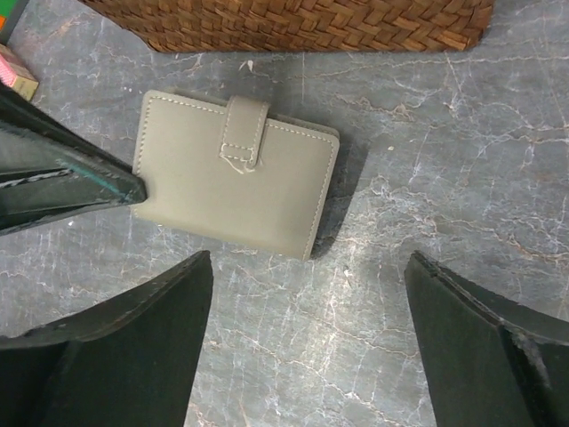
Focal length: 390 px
- Side offset from my fingertips to the woven basket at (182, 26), in meters? Answer in a sentence.
- Taken left-right from the claw, the woven basket is located 0.084 m left.
- How far does the card holder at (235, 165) sit to either side of the jaws, in meters? Answer in a sentence.
- With respect to the gripper tips, the lateral displacement of the card holder is 0.039 m left.
- What's the camera's distance to the woven basket, in meters? Answer in a sentence.
- The z-distance from the camera to the woven basket is 0.251 m.
- How far in the gripper's pointing direction does the card holder lie beyond the fingertips, in meters? Answer in a sentence.
- The approach depth from the fingertips to the card holder is about 0.067 m.
